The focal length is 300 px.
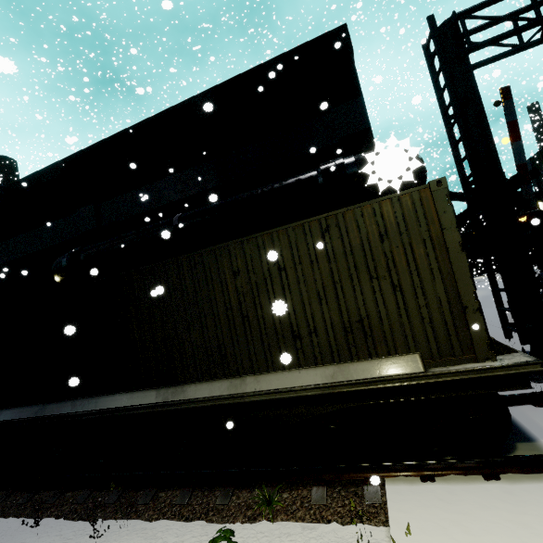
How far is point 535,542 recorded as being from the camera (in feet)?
9.71

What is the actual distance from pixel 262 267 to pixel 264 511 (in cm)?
365

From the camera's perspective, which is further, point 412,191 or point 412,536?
point 412,191

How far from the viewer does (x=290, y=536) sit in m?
3.74

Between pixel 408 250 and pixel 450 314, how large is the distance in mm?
1081

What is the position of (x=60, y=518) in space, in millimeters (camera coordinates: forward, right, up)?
(5196, -3797, -4452)

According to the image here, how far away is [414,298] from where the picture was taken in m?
4.45

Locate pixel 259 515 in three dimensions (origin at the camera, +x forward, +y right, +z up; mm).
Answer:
(4258, -170, -3552)

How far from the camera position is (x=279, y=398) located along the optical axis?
4750 millimetres

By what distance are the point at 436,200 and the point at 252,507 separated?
532cm

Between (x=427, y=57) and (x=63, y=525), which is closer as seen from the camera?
(x=63, y=525)

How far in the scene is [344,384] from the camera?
4.46 metres

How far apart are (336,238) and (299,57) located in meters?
8.17

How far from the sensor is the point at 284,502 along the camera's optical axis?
438 centimetres

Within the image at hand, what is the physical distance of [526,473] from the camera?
3.90m

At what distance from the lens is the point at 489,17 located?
280 inches

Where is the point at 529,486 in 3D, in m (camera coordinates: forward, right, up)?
(3.68, 3.17, -2.64)

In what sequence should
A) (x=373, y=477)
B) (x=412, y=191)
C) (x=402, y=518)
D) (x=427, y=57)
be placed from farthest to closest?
(x=427, y=57) → (x=412, y=191) → (x=402, y=518) → (x=373, y=477)

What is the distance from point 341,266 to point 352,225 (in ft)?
2.21

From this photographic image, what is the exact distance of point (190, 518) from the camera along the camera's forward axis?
451cm

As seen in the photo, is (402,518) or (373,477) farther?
(402,518)

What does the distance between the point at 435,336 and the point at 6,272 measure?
1813cm

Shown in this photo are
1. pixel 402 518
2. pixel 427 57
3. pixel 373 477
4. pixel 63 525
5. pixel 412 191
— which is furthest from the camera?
pixel 427 57
